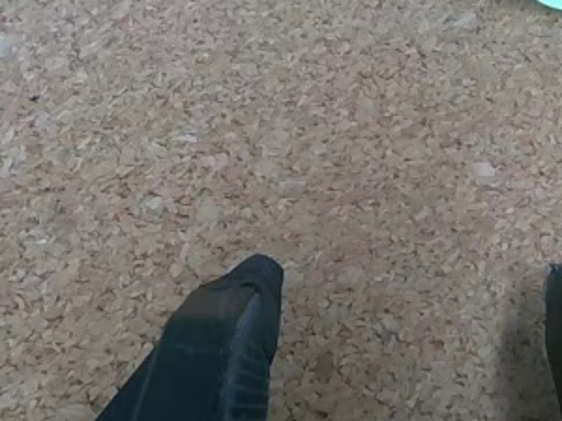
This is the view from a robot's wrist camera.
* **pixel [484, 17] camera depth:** 0.139 meters
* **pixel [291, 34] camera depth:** 0.136 meters
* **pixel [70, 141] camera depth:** 0.122 meters
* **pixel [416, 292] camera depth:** 0.106 meters
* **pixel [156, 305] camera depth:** 0.105 meters
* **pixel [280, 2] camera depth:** 0.141 meters
